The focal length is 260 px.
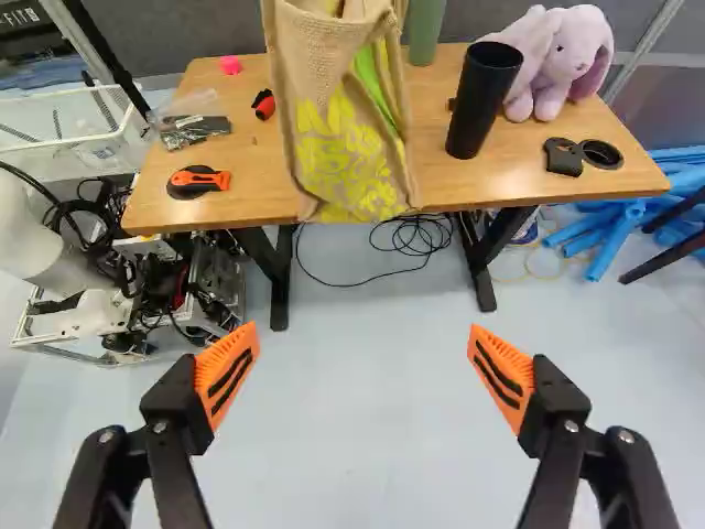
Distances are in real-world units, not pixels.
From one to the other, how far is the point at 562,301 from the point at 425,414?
0.74 meters

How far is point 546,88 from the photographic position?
0.54 m

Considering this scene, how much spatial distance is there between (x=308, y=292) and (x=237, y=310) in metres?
0.29

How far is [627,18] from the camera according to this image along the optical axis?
30.85 inches

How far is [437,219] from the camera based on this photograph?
129.8 cm

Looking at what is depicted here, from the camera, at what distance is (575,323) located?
1049 mm

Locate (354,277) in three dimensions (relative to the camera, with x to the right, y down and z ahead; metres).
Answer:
(-0.034, 0.011, 1.165)

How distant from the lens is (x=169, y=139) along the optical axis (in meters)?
0.54

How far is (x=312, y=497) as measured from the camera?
2.666 feet

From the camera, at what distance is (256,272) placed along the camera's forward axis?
3.886 ft

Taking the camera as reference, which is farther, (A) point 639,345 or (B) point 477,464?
(A) point 639,345

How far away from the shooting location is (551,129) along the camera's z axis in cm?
56.0

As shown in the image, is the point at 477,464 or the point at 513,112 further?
the point at 477,464

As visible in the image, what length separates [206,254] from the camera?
2.736ft

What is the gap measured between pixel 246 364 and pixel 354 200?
279mm

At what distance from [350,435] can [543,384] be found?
921 mm

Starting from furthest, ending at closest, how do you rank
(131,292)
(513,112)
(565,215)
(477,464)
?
(565,215) > (477,464) > (131,292) > (513,112)

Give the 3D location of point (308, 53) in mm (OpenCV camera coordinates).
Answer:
(-39, -163, 194)

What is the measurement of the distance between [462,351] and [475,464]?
36.1 centimetres

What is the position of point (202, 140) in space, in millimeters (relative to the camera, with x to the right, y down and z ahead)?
(-337, -283, 555)

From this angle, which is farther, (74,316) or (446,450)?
(446,450)

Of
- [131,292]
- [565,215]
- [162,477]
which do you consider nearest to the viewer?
[162,477]

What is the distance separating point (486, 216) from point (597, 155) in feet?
2.12
